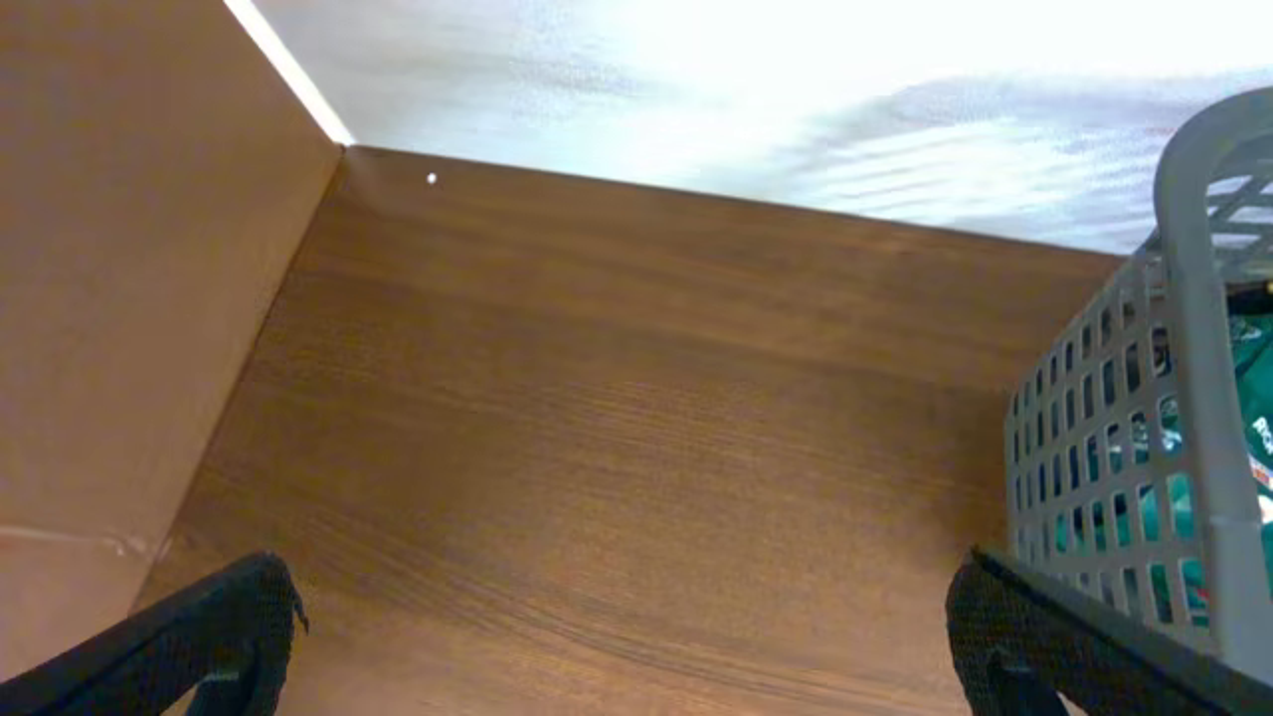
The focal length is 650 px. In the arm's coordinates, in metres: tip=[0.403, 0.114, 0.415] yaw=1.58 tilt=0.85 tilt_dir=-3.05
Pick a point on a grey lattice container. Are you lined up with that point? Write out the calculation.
Grey lattice container: at (1134, 366)
Where the gripper would land if it went straight down: (684, 619)
Gap right in the picture ~ 0.228 m
Gap up in the picture ~ 0.116 m
Picture right, in the arm's axes = (cos(yaw), sin(yaw)) = (cos(1.58), sin(1.58)) = (-0.009, 1.000)
Picture up, in the arm's axes = (-sin(yaw), cos(yaw)) = (-1.000, -0.009)
Move = gap right * picture right + gap up * picture up = 0.228 * (-0.009, 1.000) + 0.116 * (-1.000, -0.009) = (-0.118, 0.227) m
Target = tip + move = (0.403, 0.114) + (-0.118, 0.227) = (0.285, 0.341) m
Distance to move = sqrt((-0.118)**2 + 0.227**2) = 0.256 m
Lined up (within 0.02 m)? 0.256 >= 0.02, so no
